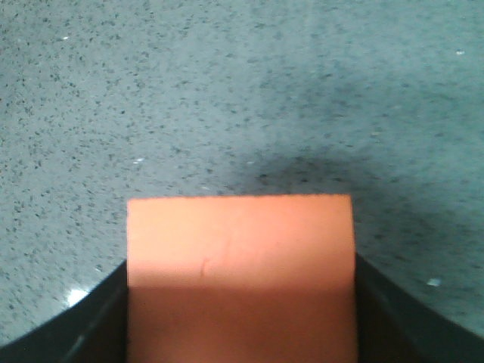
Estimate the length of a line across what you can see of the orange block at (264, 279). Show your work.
Real size ≈ 5.6 cm
Edges: (128, 279), (353, 279)
Apparent size = 353 - 128 = 225 px
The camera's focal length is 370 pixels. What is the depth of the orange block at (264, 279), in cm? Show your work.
Depth = focal length × real size / apparent size = 370 × 5.6 / 225 = 9.2 cm
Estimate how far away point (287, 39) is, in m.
0.230
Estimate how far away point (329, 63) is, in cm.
22.6
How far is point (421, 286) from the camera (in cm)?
20.4
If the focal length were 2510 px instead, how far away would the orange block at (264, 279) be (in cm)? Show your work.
Depth = focal length × real size / apparent size = 2510 × 5.6 / 225 = 62.5 cm
